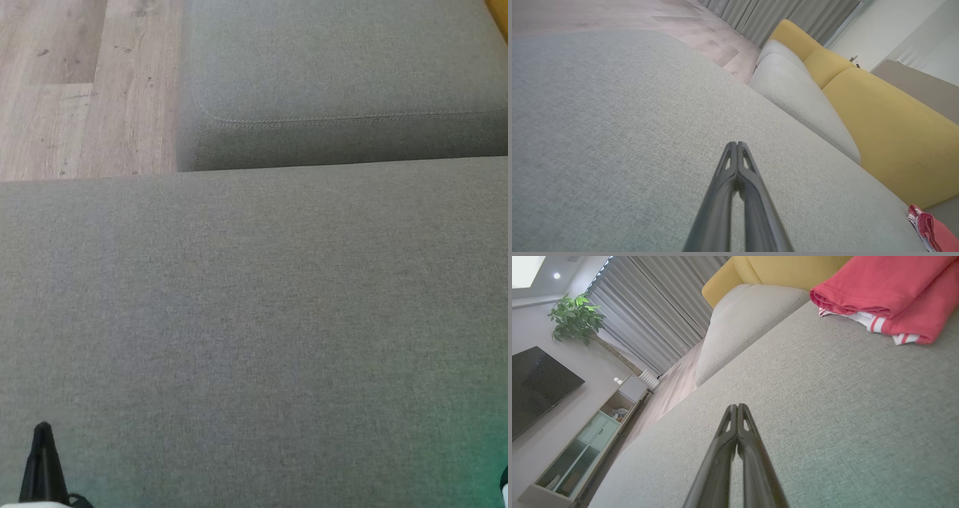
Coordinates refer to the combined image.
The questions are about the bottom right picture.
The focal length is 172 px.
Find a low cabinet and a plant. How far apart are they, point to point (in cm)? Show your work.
Low cabinet: at (582, 451), depth ≈ 179.2 cm
Plant: at (574, 315), depth ≈ 243.2 cm
Offset across the image ≈ 192.2 cm
Depth offset = 243.2 − 179.2 = 64.0 cm
Straight-line distance = √(offset across the image² + depth offset²) = √(192.2² + 64.0²) = 202.6 cm
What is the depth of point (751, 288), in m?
1.23
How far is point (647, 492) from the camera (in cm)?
27.6
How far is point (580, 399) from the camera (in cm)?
227.2
